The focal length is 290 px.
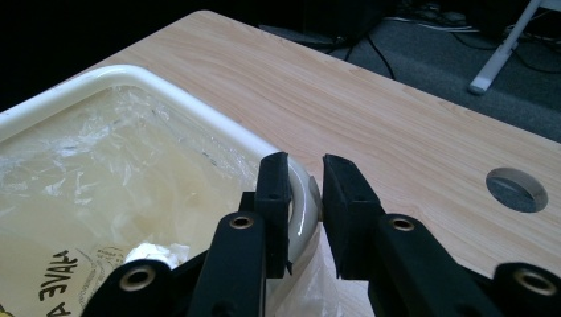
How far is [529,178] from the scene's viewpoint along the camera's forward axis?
27.6 centimetres

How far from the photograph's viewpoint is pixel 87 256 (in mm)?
185

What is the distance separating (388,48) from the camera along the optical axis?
60.17 inches

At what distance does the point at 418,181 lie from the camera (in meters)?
0.280

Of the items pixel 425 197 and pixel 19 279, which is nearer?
pixel 19 279

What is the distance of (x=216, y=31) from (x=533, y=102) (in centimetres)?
140.9

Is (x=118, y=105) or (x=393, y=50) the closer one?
(x=118, y=105)

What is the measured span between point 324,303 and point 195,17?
0.507 m

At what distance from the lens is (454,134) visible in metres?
0.315

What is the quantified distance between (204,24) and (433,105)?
15.37 inches

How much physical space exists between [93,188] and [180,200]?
5.4cm

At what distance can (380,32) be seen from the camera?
1.623 meters

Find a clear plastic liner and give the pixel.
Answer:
(99, 164)

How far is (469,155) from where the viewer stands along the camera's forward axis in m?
0.297

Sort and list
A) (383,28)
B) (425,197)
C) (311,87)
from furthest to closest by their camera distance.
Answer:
(383,28), (311,87), (425,197)

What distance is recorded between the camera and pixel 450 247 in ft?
0.785

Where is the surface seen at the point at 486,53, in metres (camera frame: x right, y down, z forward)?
(1.052, -0.536, 1.455)

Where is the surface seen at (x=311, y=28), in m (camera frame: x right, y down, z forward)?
(0.164, -0.678, 1.494)
